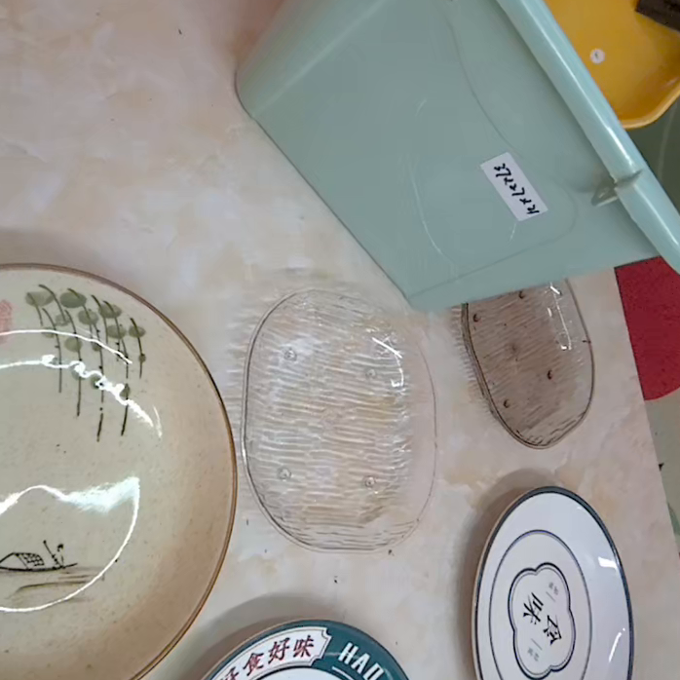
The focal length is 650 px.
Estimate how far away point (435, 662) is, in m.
0.420
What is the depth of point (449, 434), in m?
0.464
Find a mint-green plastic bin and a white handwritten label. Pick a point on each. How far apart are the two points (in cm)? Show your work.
Mint-green plastic bin: pixel (415, 70), depth ~ 32.0 cm
White handwritten label: pixel (506, 176), depth ~ 33.6 cm
Gap in the image plane ~ 6.6 cm
Depth gap = 33.6 - 32.0 = 1.6 cm
Straight-line distance = sqrt(gap in the image plane**2 + depth gap**2) = sqrt(6.6**2 + 1.6**2) = 6.8 cm
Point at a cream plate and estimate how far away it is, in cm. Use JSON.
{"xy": [13, 465], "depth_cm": 29.5}
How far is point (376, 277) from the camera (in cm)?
45.0
